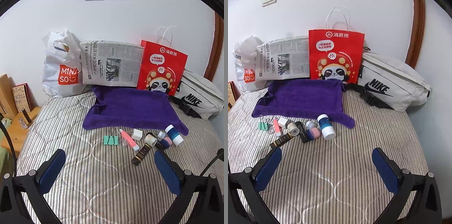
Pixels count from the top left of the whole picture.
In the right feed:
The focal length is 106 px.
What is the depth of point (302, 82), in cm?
48.3
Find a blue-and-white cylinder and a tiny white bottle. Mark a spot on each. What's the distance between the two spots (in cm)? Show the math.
Blue-and-white cylinder: pixel (326, 126), depth ≈ 30.2 cm
Tiny white bottle: pixel (309, 124), depth ≈ 32.4 cm
Offset in the image plane ≈ 5.2 cm
Depth offset = 32.4 - 30.2 = 2.2 cm
Distance = sqrt(offset in the image plane^2 + depth offset^2) = sqrt(5.2^2 + 2.2^2) = 5.6 cm
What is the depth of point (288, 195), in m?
0.194
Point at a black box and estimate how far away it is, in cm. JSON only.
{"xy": [303, 132], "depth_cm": 31.5}
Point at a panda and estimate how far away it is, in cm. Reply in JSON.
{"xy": [336, 55], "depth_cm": 39.8}
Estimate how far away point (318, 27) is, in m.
0.370
